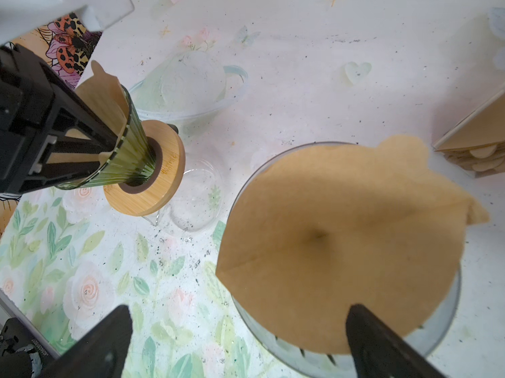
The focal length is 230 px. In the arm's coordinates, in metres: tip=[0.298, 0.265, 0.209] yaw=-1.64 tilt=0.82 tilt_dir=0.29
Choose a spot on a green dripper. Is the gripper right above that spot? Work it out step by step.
Green dripper: pixel (135, 142)
Going straight down, the gripper lands at: (250, 308)
Offset right in the picture ≈ -0.104 m
Offset up in the picture ≈ 0.111 m
Picture right, in the arm's axes = (cos(yaw), sin(yaw)) = (cos(-1.64), sin(-1.64)) = (-0.069, -0.998)
Picture up, in the arm's axes = (-sin(yaw), cos(yaw)) = (0.998, -0.069)
Move = offset right * picture right + offset up * picture up = -0.104 * (-0.069, -0.998) + 0.111 * (0.998, -0.069) = (0.118, 0.096) m
Goal = tip + move = (0.298, 0.265) + (0.118, 0.096) = (0.416, 0.361) m
Distance to move = sqrt(0.118^2 + 0.096^2) = 0.152 m
Lined up (within 0.02 m)? 0.152 >= 0.02, so no
